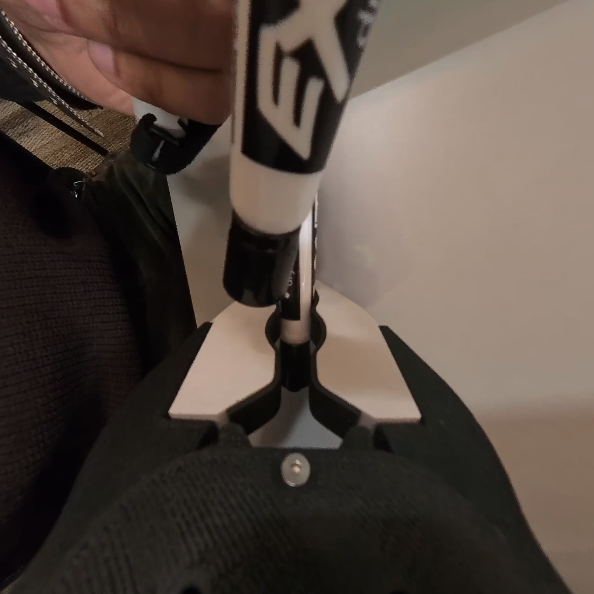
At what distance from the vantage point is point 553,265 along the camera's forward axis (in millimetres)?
139

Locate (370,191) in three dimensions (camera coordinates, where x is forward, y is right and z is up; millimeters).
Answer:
(165, 48, 70)

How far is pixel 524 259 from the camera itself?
0.142m

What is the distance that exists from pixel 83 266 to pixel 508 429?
30.6cm

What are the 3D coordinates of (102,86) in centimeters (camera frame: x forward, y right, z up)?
(11.4, -8.9, 9.7)

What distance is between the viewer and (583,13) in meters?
0.144

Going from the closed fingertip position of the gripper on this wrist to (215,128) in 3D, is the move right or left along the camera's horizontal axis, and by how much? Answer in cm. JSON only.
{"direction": "left", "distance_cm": 4.0}

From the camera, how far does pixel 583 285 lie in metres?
0.135

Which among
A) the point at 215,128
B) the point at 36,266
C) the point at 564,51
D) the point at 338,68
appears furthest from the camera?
the point at 36,266

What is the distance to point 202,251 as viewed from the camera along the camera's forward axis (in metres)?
0.190

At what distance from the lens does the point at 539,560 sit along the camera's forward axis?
4.3 centimetres

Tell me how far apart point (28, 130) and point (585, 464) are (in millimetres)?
2116

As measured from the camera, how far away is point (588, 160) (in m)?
0.138

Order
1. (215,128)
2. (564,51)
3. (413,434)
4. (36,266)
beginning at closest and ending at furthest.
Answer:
1. (413,434)
2. (215,128)
3. (564,51)
4. (36,266)

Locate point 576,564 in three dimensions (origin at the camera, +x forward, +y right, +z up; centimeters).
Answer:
(12.6, 14.1, -13.5)

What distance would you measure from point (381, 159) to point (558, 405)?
0.570ft

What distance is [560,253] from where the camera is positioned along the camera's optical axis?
0.138m

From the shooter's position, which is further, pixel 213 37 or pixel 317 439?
pixel 317 439

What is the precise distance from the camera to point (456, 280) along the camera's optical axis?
0.149m

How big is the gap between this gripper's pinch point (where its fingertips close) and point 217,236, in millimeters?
83

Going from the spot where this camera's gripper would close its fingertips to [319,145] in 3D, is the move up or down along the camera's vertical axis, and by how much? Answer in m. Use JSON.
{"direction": "up", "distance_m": 0.018}

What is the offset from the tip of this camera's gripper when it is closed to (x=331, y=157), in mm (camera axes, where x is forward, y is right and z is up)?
(27, 24, 90)

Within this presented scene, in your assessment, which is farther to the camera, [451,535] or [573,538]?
[573,538]

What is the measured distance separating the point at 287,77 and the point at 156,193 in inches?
10.72

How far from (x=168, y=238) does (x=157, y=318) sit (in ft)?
0.268

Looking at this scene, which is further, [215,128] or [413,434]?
[215,128]

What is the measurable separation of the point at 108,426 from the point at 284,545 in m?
0.049
